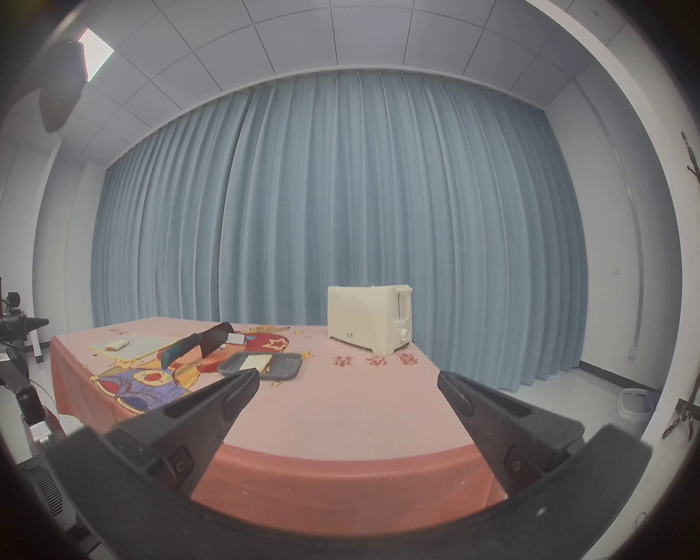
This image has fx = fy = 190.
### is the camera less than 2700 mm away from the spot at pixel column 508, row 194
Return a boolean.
true

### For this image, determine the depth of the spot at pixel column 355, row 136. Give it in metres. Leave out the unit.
1.199

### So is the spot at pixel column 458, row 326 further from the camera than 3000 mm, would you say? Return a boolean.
false

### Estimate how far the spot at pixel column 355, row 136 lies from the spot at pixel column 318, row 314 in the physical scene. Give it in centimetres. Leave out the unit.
129.9

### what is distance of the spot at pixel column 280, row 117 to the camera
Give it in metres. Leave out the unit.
1.235

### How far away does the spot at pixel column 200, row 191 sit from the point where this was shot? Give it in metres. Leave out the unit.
1.255

